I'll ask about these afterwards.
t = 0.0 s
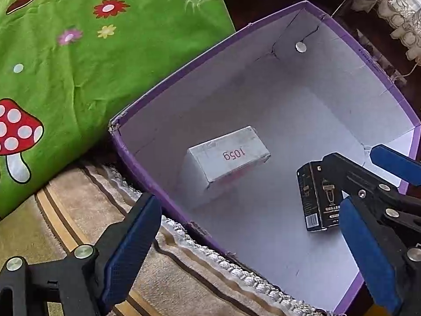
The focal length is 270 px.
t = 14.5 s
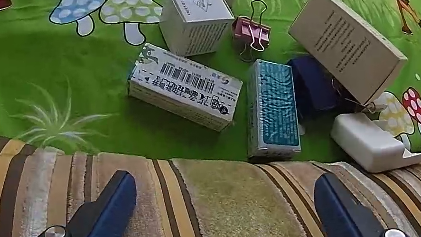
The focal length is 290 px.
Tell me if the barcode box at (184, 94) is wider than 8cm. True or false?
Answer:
false
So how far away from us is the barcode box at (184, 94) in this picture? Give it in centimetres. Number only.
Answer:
18.7
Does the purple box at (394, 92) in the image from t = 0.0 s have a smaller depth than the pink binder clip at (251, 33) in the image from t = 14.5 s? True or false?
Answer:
false
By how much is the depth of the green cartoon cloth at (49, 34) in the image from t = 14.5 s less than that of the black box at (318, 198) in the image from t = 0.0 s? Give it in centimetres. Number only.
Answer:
10.8
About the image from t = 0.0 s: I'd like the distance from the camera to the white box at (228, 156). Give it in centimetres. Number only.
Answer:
22.0
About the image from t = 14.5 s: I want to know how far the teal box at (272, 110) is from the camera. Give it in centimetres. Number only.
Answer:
20.0
